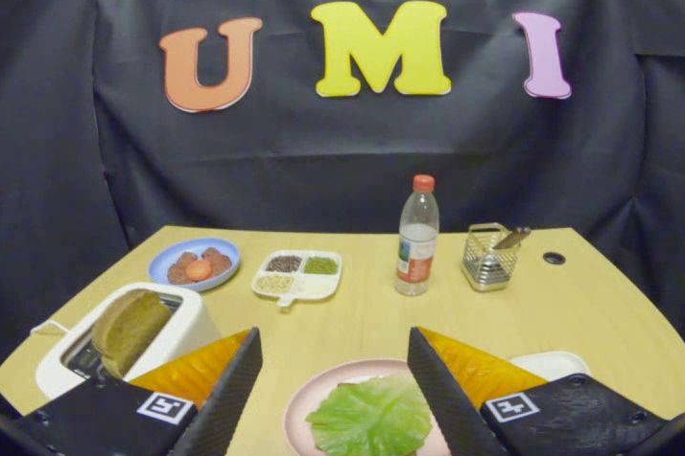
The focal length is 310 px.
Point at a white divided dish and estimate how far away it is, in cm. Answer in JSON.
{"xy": [296, 274], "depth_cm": 57.0}
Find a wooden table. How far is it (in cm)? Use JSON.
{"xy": [356, 321], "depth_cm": 45.3}
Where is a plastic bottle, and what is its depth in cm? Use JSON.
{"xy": [415, 238], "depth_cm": 47.1}
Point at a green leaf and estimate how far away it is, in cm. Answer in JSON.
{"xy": [368, 419], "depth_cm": 24.3}
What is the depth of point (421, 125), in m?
0.788
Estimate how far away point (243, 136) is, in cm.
81.3
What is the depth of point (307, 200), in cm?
86.8
